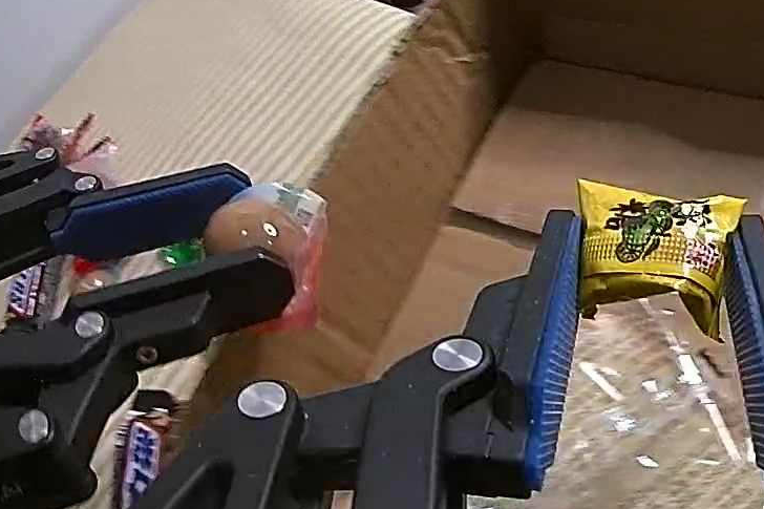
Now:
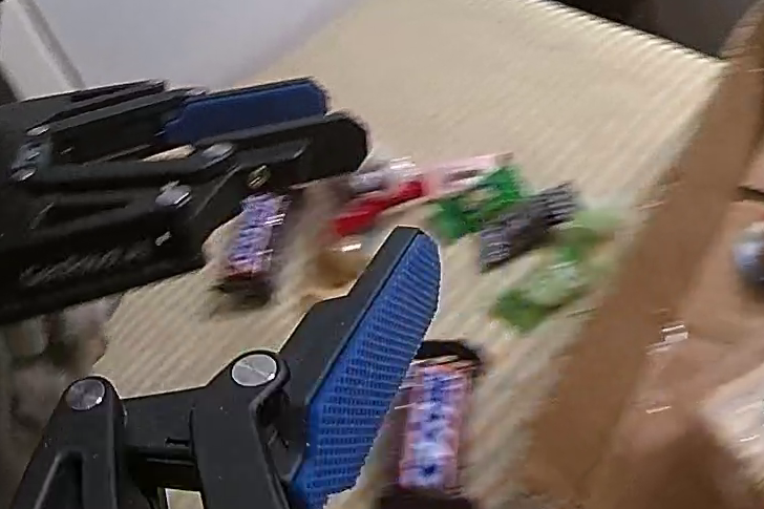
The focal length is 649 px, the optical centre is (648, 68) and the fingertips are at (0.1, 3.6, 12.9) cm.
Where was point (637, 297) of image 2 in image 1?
[306, 351]
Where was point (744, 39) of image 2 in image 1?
[417, 25]
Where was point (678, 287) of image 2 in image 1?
[369, 340]
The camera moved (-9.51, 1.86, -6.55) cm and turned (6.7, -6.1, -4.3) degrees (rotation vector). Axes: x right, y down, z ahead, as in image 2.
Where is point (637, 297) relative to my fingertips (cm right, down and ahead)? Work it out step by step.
Same point in image 1: (306, 351)
Lens distortion: too large to triangulate
Depth by eye: about 21.8 cm
Right of the camera: about -0.4 cm
Down from the camera: about 8.0 cm
From the fingertips = (right, down, depth) - fingertips = (-0.4, 8.0, 21.8) - (0.1, 3.6, 12.9) = (-0.5, 4.4, 8.9) cm
Would the fingertips close on that exact spot? no
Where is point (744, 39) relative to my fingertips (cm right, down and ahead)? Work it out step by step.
Same point in image 1: (417, 25)
Lens distortion: small
Without the rotation = (417, 25) rotated by (-6.7, 6.1, 4.3) degrees = (494, 87)
Parallax in x = 494 - 744 = -250 px
Pixels from centre = 494 - 648 = -154 px
Depth = (focal length * move right - pixels from centre * move ahead) / parallax = (649 * (-9.51) - (-154) * (-6.55)) / (-250) = (-6171.99 - 1008.7) / (-250) = -7180.69 / (-250) = 28.7 cm
Right of the camera = (x - centre x) * depth / focal length = (744 - 648) * 28.7 / 649 = 4.2 cm
Down from the camera = (y - centre y) * depth / focal length = (39 - 68) * 28.7 / 649 = -1.3 cm
From the fingertips = (right, down, depth) - fingertips = (4.2, -1.3, 28.7) - (0.1, 3.6, 12.9) = (4.1, -4.9, 15.8) cm
Would the fingertips close on that exact spot? no
